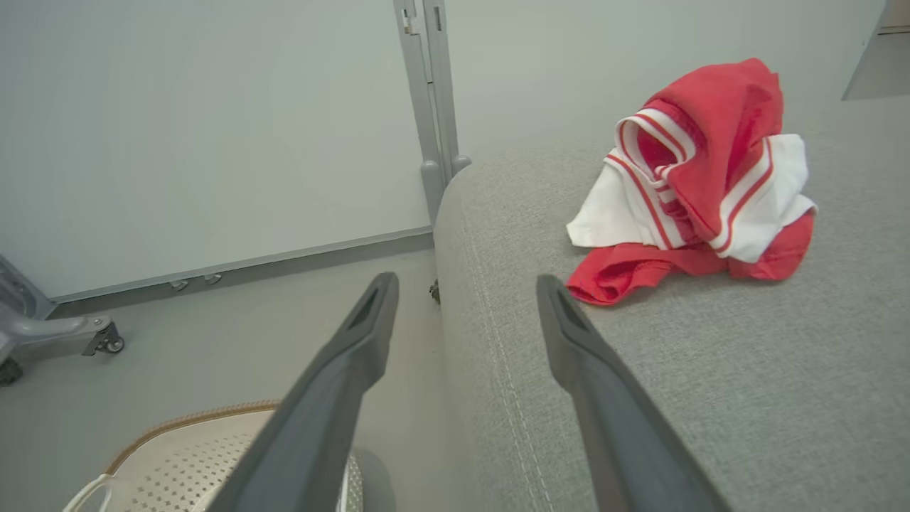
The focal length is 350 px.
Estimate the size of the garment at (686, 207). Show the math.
Actual span ~ 12.6 cm
Edge pixels: (668, 86), (696, 274)
Span in pixels = sqrt((696 - 668)**2 + (274 - 86)**2) = 190 px
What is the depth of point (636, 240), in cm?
25.9
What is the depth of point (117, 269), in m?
0.757
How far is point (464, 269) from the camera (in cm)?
33.2
